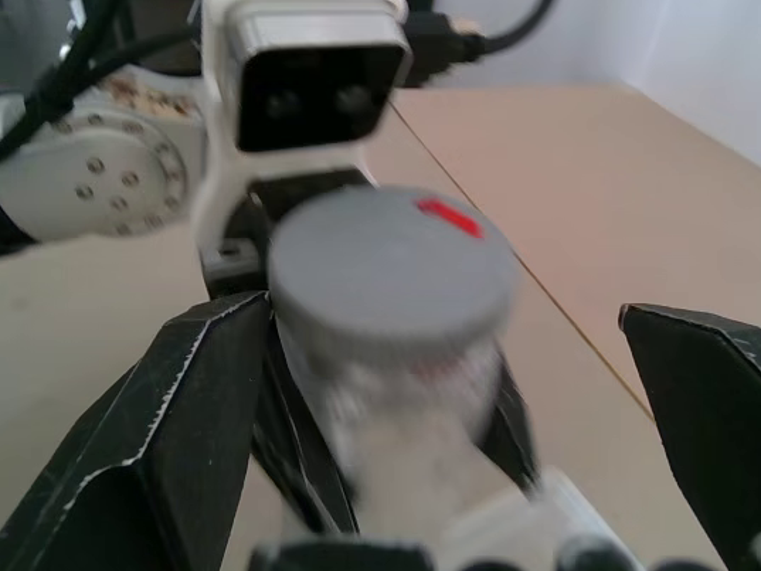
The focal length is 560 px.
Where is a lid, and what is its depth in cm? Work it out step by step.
Pixel: (390, 275)
Opposite edges: (268, 270), (516, 281)
Apparent size = sqrt((516 - 268)^2 + (281 - 270)^2) = 248 px
True size: about 4.6 cm
Depth = focal length * true size / apparent size = 560 * 4.6 / 248 = 10.4 cm
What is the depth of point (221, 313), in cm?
8.3
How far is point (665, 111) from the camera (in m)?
0.794
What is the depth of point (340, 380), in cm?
9.7
